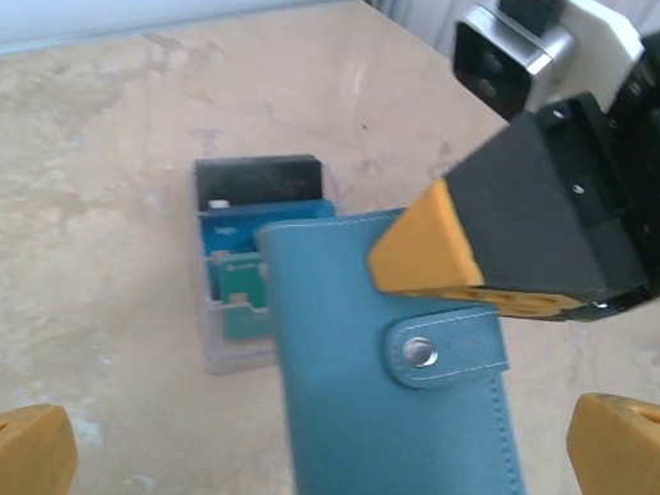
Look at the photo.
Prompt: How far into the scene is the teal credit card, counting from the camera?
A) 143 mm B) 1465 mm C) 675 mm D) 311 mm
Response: D)

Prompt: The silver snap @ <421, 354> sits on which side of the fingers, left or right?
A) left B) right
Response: B)

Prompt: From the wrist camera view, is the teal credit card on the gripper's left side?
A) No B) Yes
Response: B)

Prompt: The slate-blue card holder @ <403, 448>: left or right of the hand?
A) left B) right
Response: B)

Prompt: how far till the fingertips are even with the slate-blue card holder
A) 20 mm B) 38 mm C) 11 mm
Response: B)

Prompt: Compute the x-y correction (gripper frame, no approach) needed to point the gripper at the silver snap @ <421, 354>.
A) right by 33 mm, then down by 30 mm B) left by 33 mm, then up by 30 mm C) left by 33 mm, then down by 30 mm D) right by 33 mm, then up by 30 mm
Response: A)

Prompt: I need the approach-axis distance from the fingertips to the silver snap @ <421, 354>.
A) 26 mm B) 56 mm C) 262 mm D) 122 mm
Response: B)

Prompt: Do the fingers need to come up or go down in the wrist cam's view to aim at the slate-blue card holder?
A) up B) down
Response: B)

